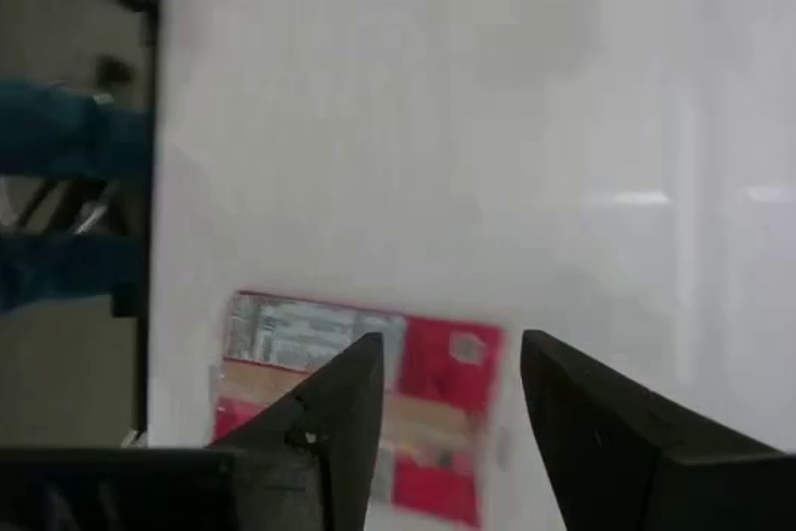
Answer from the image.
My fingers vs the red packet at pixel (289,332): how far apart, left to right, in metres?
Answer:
left by 0.078m
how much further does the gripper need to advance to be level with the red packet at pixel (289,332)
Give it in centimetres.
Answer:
15.3cm
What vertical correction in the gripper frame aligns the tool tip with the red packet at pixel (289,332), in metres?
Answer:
down by 0.078m
